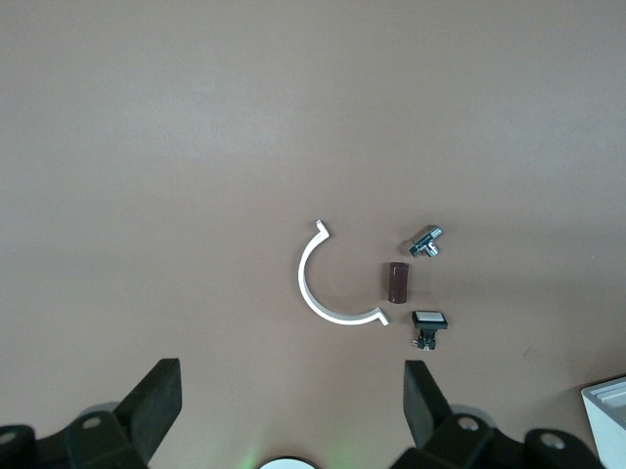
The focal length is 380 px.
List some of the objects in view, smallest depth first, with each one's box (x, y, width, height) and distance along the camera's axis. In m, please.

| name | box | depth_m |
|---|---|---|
| dark brown cylinder | [388, 262, 22, 42] | 0.594 |
| black electronic component | [412, 311, 36, 41] | 0.597 |
| white curved plastic part | [298, 220, 90, 105] | 0.610 |

